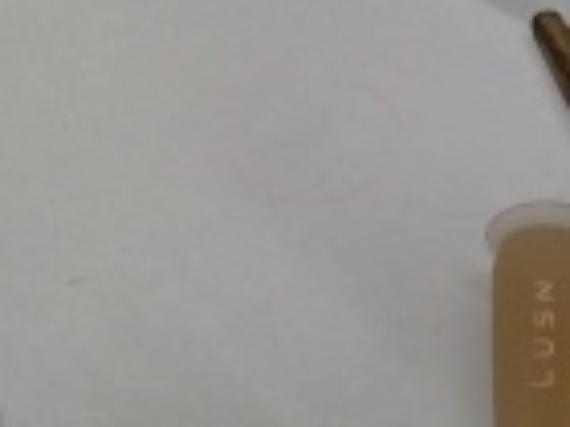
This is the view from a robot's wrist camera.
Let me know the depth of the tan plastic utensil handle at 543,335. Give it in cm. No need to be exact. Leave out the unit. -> 14
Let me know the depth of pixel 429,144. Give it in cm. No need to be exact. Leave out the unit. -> 19
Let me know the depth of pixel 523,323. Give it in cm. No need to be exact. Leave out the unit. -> 14
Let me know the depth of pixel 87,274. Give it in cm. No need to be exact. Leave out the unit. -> 18
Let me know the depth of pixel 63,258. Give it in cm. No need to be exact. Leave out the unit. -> 19
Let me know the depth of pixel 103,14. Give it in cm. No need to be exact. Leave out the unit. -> 24
